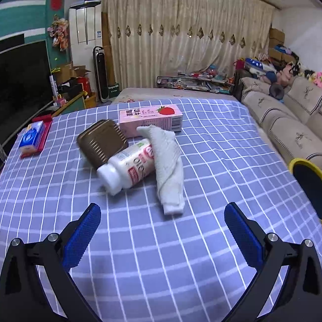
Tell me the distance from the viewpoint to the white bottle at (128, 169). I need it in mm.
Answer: Estimated at 180 mm.
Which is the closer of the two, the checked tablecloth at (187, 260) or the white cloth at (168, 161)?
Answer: Going with the checked tablecloth.
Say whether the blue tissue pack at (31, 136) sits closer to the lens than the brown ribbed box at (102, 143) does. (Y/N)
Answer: N
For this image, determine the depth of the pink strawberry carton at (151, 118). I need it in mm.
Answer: That's 272 mm.
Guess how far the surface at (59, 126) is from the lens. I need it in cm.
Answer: 30.9 cm, roughly.
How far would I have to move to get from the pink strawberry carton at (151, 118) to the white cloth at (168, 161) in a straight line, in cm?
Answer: Just about 11.8 cm.
